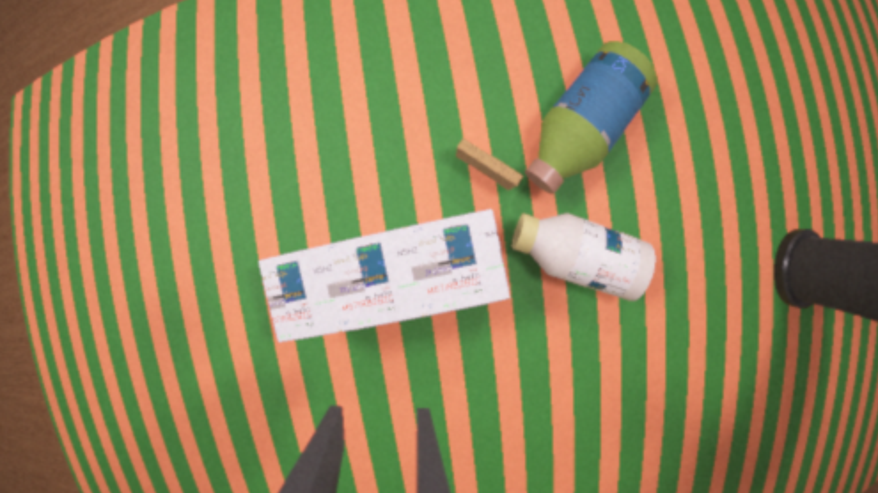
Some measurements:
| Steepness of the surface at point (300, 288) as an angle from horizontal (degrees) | 0 |
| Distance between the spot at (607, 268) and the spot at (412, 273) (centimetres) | 16 |
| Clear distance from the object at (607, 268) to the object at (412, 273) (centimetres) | 2 |
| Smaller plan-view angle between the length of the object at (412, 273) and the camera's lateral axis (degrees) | 12 |
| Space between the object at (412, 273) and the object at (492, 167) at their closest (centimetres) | 3 |
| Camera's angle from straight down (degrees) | 3 |
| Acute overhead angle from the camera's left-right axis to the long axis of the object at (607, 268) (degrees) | 17 |
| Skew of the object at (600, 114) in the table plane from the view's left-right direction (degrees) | 50 |
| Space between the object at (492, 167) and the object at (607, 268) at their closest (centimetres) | 2 |
